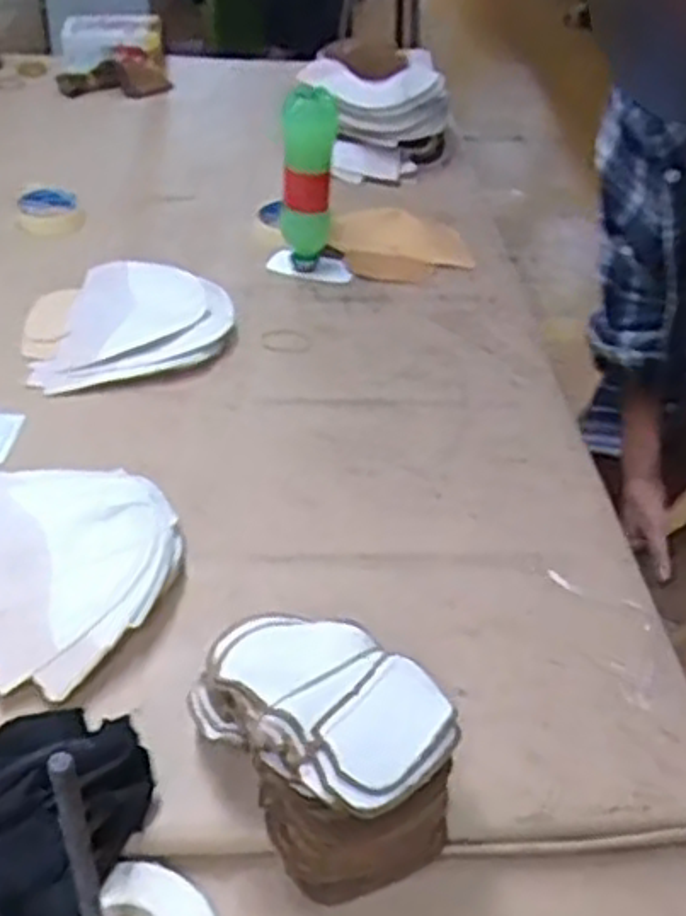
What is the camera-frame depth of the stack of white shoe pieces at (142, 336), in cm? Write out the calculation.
Edge pixels: (30, 366), (234, 323)
Physical size across the view ≈ 21.9 cm
Apparent size = √((234 - 30)² + (366 - 323)²) = 208 px
Focal length ≈ 1000 px
Depth = focal length × physical size / apparent size = 1000 × 21.9 / 208 = 105.3 cm
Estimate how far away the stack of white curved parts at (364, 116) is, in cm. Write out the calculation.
Edge pixels: (297, 81), (446, 82)
Physical size across the view ≈ 20.4 cm
Apparent size = √((446 - 297)² + (82 - 81)²) = 149 px
Depth = focal length × physical size / apparent size = 1000 × 20.4 / 149 = 136.9 cm
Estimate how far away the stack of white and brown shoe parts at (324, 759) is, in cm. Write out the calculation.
Edge pixels: (258, 616), (416, 872)
Physical size across the view ≈ 19.0 cm
Apparent size = √((416 - 258)² + (872 - 616)²) = 301 px
Depth = focal length × physical size / apparent size = 1000 × 19.0 / 301 = 63.1 cm
